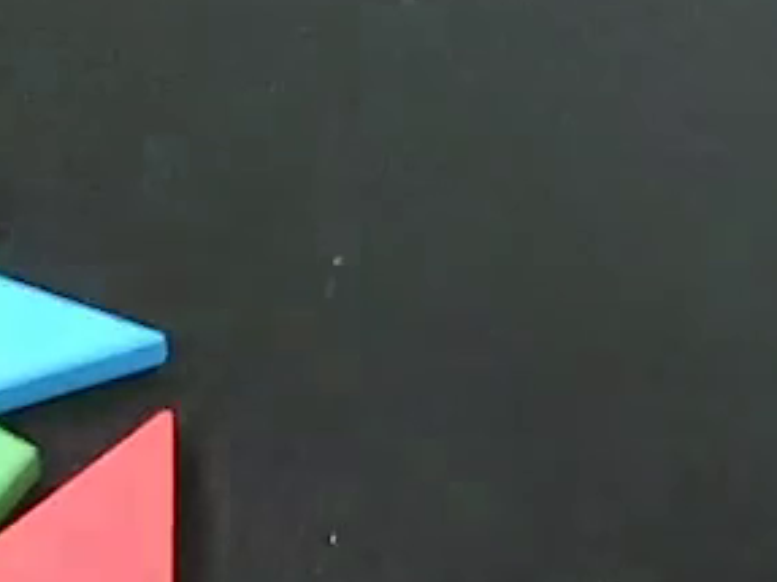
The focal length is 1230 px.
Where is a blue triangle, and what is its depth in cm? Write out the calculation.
Pixel: (28, 345)
Edges: (5, 409), (46, 294)
Span in pixels = sqrt((46 - 5)^2 + (409 - 294)^2) = 122 px
Physical span: about 2.2 cm
Distance = focal length * physical span / span in pixels = 1230 * 2.2 / 122 = 22.2 cm
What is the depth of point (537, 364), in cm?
22.5
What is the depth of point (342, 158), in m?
0.245
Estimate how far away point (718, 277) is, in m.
0.241
